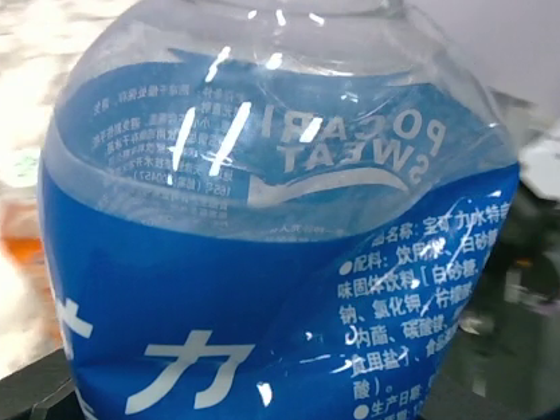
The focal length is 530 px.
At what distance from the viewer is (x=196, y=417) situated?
0.06 metres

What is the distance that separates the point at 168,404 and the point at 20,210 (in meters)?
0.32

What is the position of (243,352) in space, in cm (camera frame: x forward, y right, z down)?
(6.2, -0.4, 1.7)

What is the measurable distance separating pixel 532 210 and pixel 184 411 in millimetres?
495

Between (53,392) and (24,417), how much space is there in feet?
0.04

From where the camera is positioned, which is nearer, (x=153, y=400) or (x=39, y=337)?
(x=153, y=400)

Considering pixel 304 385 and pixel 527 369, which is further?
pixel 527 369

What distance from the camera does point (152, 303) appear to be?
0.06 metres

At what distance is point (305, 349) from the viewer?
0.206 feet

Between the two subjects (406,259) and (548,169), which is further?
(548,169)

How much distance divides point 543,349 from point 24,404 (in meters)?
0.60

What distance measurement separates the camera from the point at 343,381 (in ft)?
0.20

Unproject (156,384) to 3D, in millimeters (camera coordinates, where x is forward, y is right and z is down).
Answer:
(62, -15, 21)

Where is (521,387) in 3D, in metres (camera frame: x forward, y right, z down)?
(0.532, 0.247, 0.181)

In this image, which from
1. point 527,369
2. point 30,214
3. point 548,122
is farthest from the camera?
point 548,122

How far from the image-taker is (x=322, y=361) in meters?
0.06

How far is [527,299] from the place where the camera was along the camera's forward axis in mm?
595

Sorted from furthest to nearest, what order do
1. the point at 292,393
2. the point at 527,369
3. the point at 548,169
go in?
the point at 527,369 > the point at 548,169 > the point at 292,393

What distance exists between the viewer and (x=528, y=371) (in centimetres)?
54.4

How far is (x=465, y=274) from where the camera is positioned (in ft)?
0.23

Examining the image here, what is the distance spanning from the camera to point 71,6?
77.2 centimetres

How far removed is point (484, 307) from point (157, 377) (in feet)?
1.89
